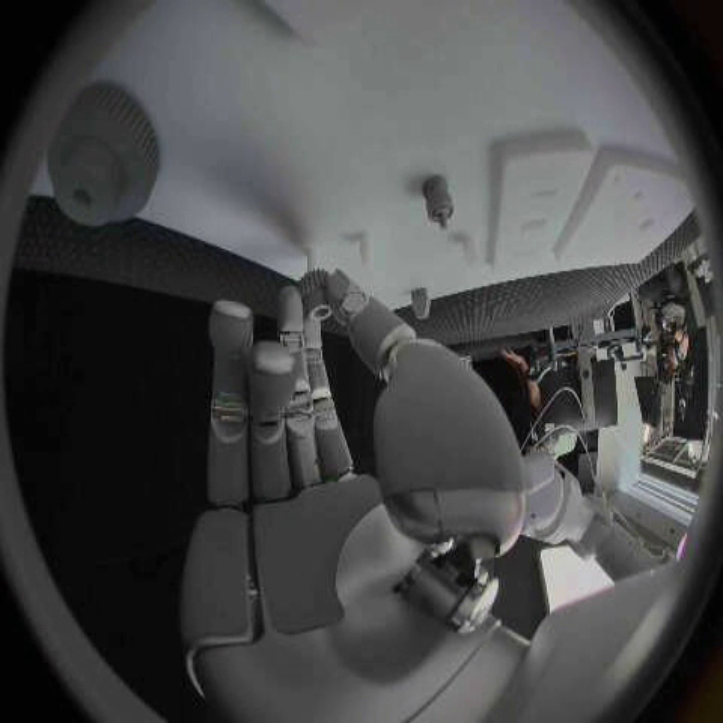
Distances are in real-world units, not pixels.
Question: how far apart point (336, 253) and point (502, 186)
Answer: 4 in.

Question: Quick one: depth of point (336, 253)?
Answer: 6 in.

Question: What's the depth of the small peg at (437, 198) in this frame?
Answer: 3 in.

Question: How far away does point (333, 160) sit from the point where this was shot?
Answer: 3 in.

Question: am i right that point (502, 186) is further from camera than point (476, 210)
Answer yes or no.
Answer: No.

Question: what depth is point (201, 235) at
Answer: 4 in.

Question: Is point (404, 143) less than 4 in away from where the picture was taken? Answer yes or no.
Answer: Yes.

